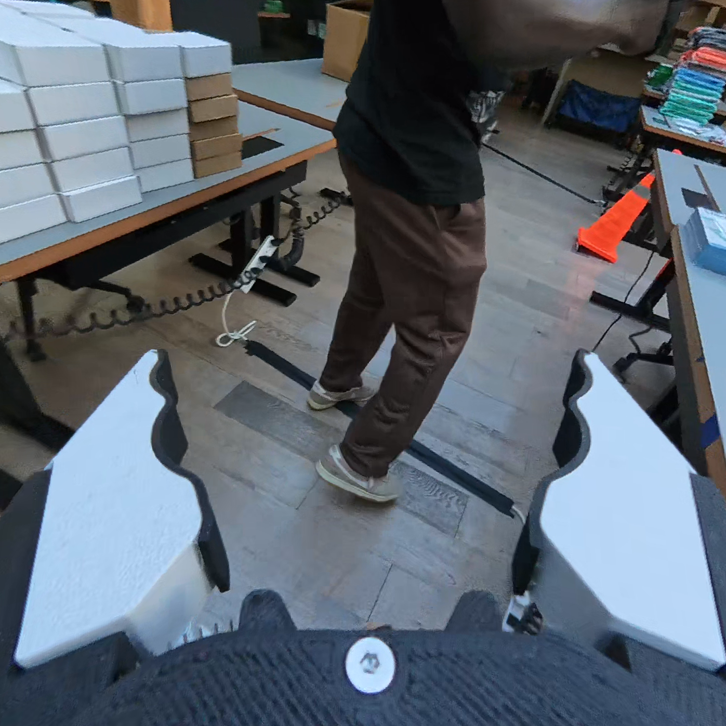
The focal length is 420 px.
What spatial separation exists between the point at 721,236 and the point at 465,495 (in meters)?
0.967

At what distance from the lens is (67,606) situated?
5.9 centimetres

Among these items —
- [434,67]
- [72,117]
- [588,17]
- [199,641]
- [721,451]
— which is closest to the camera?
[199,641]

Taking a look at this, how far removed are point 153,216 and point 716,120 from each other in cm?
506.4

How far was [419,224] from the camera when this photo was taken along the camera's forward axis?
0.812 metres

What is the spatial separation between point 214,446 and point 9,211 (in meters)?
0.825

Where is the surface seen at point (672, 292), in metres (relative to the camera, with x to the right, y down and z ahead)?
(0.820, -0.184, 1.100)

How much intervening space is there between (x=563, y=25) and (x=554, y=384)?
152.9cm

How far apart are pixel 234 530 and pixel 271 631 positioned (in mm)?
1233

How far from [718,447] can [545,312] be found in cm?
188.9

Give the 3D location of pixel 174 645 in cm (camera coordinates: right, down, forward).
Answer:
(-3.0, 4.5, 6.6)

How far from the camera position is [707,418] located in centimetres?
58.9

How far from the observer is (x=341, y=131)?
804mm

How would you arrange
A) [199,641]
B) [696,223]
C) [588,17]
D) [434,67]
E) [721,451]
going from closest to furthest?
[199,641] → [721,451] → [588,17] → [434,67] → [696,223]

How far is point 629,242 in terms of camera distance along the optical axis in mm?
3345

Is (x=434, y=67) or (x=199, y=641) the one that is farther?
(x=434, y=67)

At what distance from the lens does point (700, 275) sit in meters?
0.924

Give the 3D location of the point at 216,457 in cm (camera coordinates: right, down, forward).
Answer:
(-46.0, 30.0, 131.8)

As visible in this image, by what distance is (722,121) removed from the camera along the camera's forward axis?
3811 millimetres

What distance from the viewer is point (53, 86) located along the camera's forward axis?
699mm

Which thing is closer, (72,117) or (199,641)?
(199,641)

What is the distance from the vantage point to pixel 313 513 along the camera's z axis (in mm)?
1230
